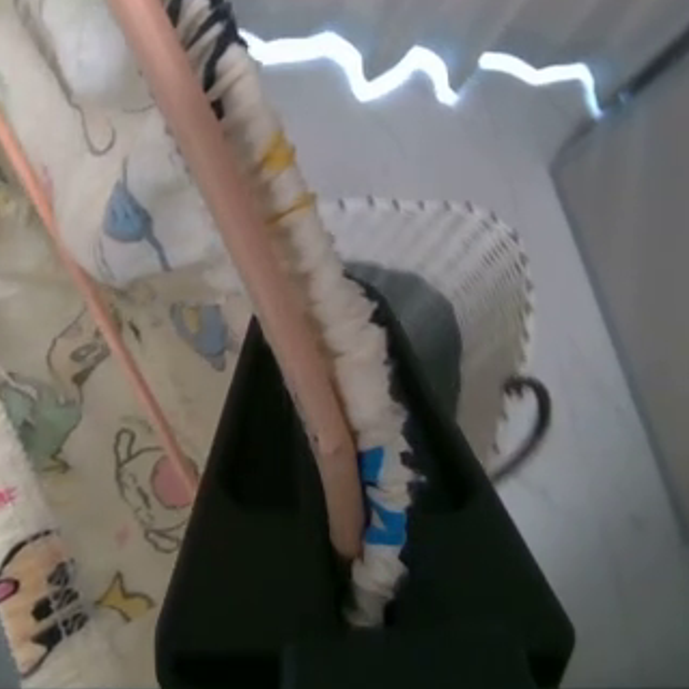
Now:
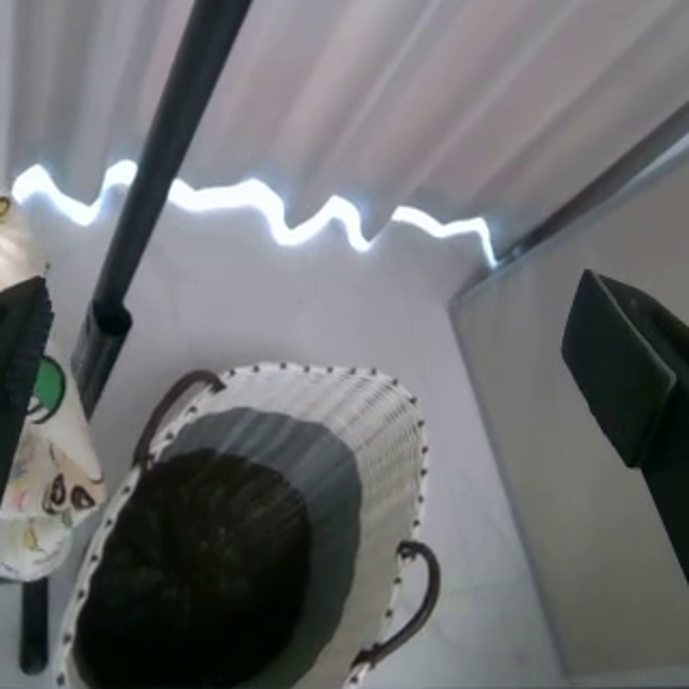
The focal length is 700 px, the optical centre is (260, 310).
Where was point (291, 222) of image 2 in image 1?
[371, 75]
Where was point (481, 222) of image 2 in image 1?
[582, 67]
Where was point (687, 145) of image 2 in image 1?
out of view
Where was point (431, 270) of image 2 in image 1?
[528, 126]
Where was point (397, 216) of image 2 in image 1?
[485, 64]
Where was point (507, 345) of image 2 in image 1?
[616, 197]
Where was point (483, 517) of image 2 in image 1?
[593, 381]
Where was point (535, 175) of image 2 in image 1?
[647, 3]
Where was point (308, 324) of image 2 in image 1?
[395, 188]
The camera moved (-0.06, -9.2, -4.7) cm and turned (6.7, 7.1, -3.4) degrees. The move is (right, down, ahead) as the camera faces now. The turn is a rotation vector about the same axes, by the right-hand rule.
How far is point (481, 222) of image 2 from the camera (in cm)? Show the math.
In image 1: (582, 67)
Lens distortion: small
With the camera's turn undone = (582, 67) rotated by (-6.7, -7.1, 3.4) degrees = (484, 180)
Parallax in y = 180 - 222 = -42 px
Pixels from centre = 180 - 310 = -130 px
Depth = (focal length · move down - pixels from centre · move ahead) / parallax = (700 · (-9.2) - (-130) · (-4.7)) / (-42) = (-6440 - 611) / (-42) = -7051 / (-42) = 167.9 cm
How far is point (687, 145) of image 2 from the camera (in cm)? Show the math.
In image 1: out of view, so can't triangulate
Estimated depth ≈ 116.5 cm
